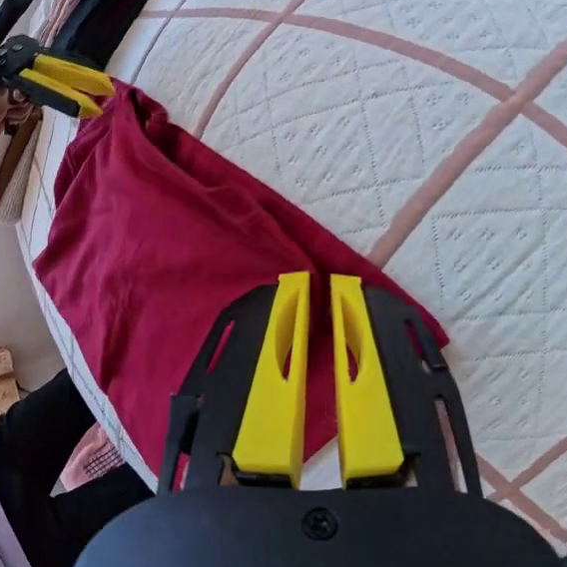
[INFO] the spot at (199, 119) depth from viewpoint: 246 mm
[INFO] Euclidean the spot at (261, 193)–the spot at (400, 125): 113 mm
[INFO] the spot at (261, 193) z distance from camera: 213 mm
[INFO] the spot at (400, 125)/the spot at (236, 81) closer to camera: the spot at (400, 125)
